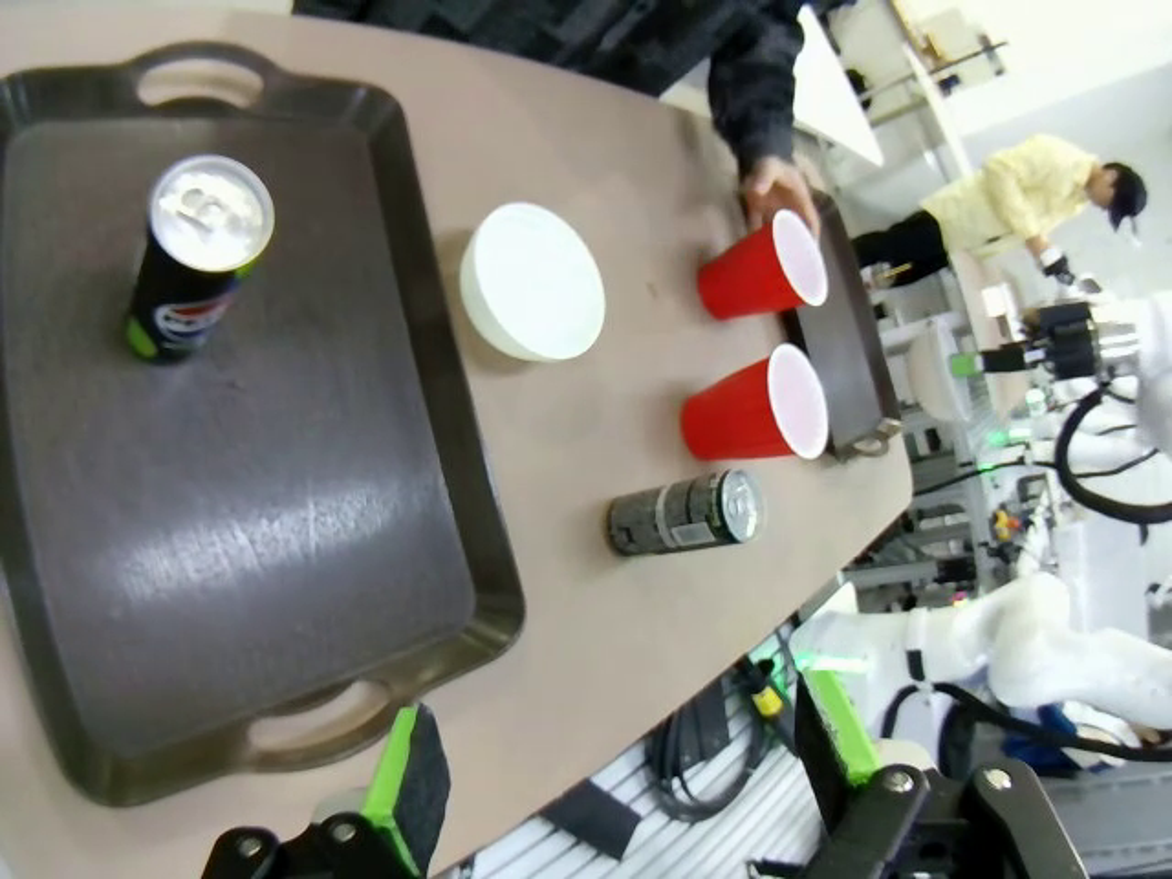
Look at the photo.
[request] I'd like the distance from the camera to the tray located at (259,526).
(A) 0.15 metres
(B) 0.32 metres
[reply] (B)
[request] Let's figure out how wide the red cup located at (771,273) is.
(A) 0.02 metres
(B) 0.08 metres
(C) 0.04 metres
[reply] (B)
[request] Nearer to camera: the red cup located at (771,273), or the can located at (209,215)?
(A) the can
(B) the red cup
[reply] (A)
